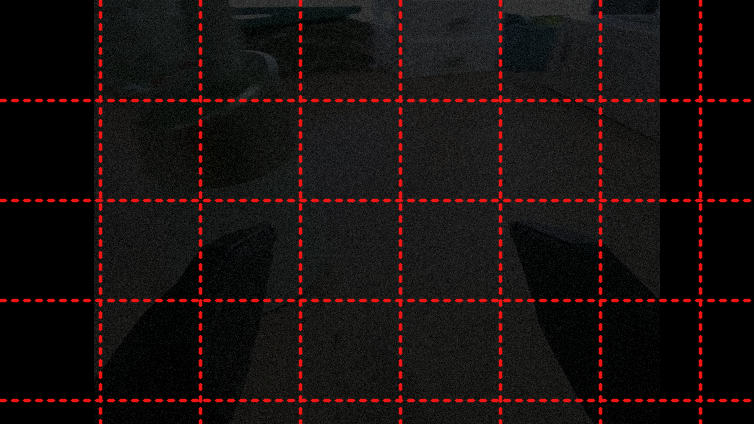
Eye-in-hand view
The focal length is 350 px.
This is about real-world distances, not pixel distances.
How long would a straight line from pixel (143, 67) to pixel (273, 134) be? 36.7 cm
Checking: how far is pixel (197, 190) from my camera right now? 13.5 cm
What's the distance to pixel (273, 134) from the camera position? 13.7 cm
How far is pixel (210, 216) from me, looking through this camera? 13.9 cm
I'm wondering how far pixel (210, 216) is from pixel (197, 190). 1.2 cm
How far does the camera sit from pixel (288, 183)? 14.8 cm
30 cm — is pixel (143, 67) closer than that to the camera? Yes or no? no
